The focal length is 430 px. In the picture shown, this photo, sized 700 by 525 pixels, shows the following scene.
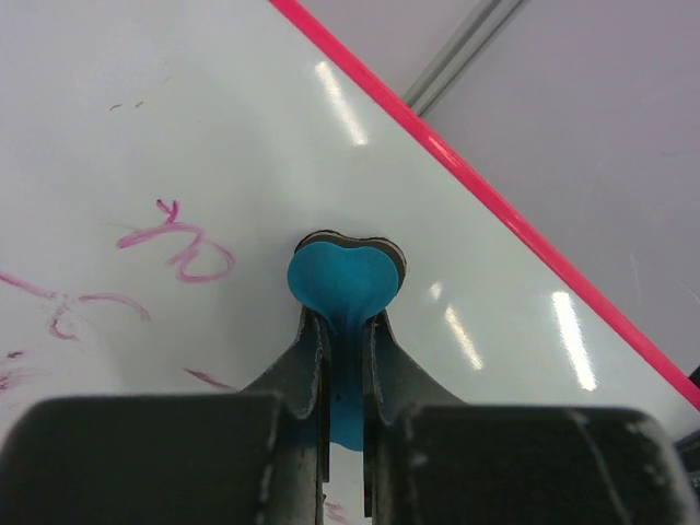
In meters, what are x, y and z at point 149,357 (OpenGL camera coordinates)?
(-0.084, -0.038, -0.172)

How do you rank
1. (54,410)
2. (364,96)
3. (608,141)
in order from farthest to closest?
(608,141) → (364,96) → (54,410)

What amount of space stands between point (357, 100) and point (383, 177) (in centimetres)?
2.8

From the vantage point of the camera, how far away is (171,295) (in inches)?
6.52

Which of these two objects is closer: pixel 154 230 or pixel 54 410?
pixel 54 410

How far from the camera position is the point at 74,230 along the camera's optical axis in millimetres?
161

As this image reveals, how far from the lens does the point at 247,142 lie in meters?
0.151

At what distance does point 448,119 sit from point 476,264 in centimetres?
43.7

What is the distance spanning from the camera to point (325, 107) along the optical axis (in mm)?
147

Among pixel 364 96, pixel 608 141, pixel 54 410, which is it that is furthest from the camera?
pixel 608 141

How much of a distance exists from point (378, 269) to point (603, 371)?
10.4cm

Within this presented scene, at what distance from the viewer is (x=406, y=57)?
49.1cm

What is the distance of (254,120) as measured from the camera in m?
0.148

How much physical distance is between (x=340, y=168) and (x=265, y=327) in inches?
2.67

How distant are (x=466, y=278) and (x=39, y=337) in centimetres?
17.0

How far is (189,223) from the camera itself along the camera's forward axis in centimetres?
15.8

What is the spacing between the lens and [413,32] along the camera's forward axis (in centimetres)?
45.8

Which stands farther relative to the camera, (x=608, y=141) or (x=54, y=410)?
(x=608, y=141)

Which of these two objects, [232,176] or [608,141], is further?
[608,141]

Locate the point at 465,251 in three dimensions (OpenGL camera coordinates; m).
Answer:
(0.040, 0.005, -0.157)

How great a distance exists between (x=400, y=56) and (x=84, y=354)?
44.4 centimetres

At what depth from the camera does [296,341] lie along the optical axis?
111mm

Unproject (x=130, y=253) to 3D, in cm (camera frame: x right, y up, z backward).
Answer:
(-8.5, 0.4, -16.2)
